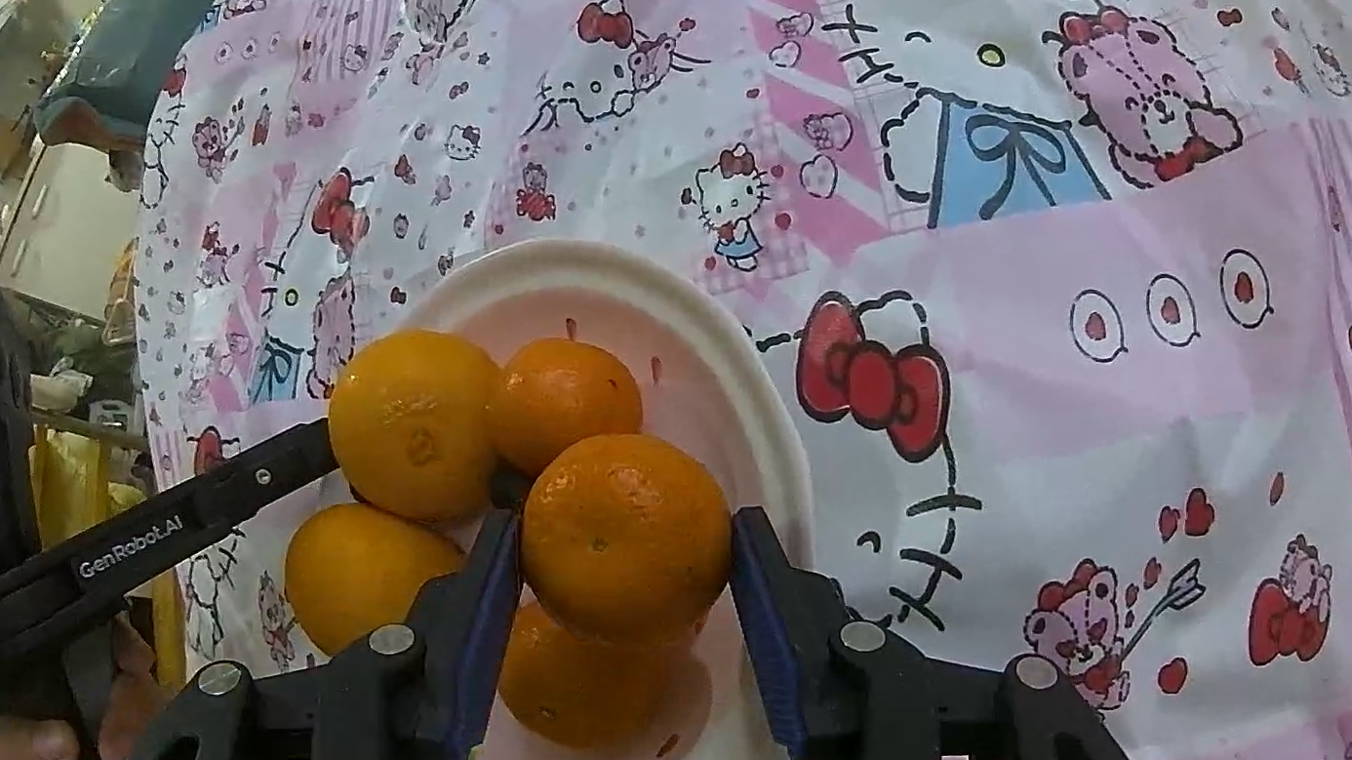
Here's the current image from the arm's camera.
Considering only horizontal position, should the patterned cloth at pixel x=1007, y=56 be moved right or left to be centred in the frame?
left
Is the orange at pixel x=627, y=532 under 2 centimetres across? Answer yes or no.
no
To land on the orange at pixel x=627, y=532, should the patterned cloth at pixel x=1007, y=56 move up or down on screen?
down
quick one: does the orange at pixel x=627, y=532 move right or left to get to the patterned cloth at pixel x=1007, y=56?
right
